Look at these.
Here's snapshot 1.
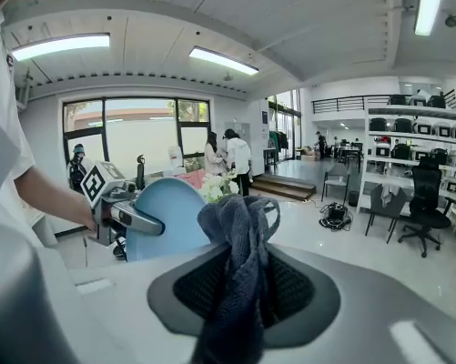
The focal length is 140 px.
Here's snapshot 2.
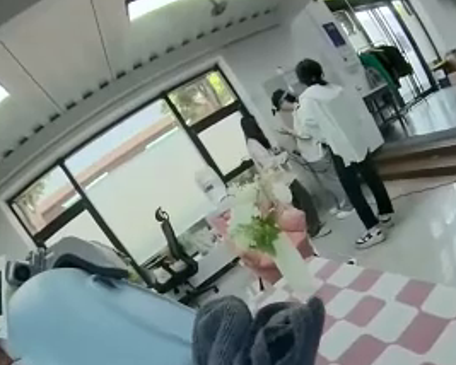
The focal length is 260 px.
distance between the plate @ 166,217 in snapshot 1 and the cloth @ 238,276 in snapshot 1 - 0.7 ft
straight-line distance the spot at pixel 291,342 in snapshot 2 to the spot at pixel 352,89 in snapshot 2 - 14.5 ft
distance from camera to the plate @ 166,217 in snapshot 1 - 0.8 ft
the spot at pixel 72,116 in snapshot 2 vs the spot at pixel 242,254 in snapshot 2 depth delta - 3.5 ft
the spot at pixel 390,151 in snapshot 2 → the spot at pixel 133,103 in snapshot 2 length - 11.3 ft
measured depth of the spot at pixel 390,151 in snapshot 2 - 10.5 ft
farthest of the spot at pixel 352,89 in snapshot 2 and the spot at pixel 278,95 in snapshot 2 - the spot at pixel 352,89 in snapshot 2
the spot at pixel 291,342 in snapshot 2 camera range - 0.3 ft
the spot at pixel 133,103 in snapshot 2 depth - 11.3 ft
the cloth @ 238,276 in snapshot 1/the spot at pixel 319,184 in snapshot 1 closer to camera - the cloth @ 238,276 in snapshot 1
